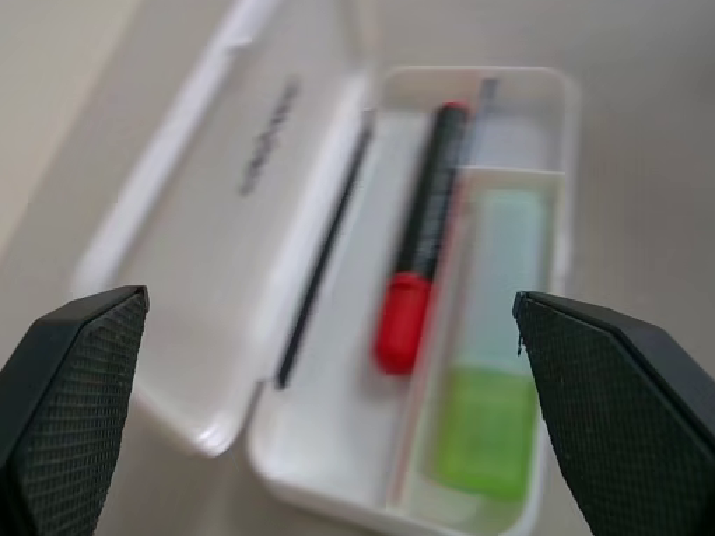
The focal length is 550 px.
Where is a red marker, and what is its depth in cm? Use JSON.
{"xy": [423, 241], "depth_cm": 21.6}
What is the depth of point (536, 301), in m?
0.096
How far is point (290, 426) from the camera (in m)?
0.189
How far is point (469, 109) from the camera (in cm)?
25.7
